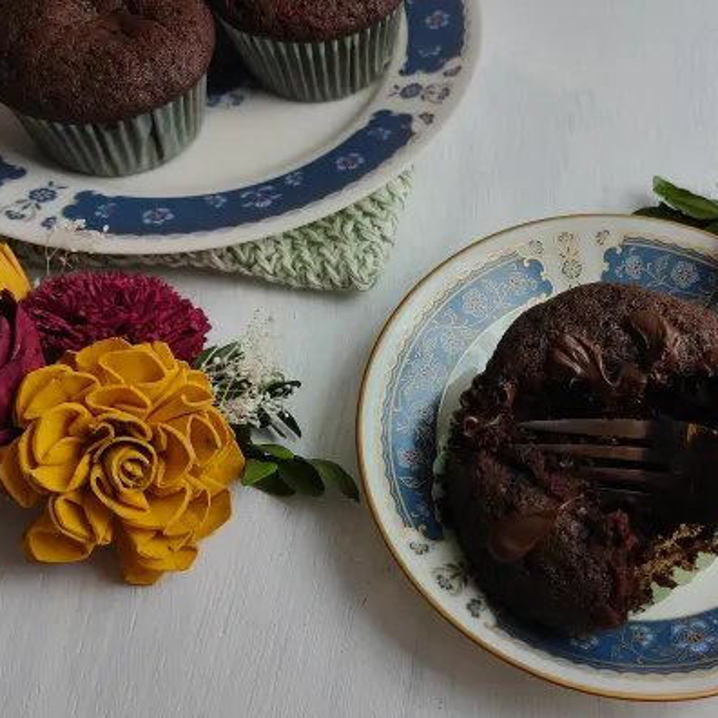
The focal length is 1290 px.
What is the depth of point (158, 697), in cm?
35.8
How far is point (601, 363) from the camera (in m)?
0.367
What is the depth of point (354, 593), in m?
0.378
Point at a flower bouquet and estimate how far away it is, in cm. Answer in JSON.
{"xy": [87, 405], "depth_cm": 35.5}
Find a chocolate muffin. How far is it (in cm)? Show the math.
Location: (550, 494)
Endpoints: (506, 610), (680, 301)
Apparent span = sqrt((680 - 506)^2 + (610 - 301)^2) = 355 px
True span: about 10.0 cm
Depth = focal length * true span / apparent span = 1290 * 10.0 / 355 = 36.3 cm
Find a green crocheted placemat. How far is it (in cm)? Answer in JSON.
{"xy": [267, 258], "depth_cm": 43.0}
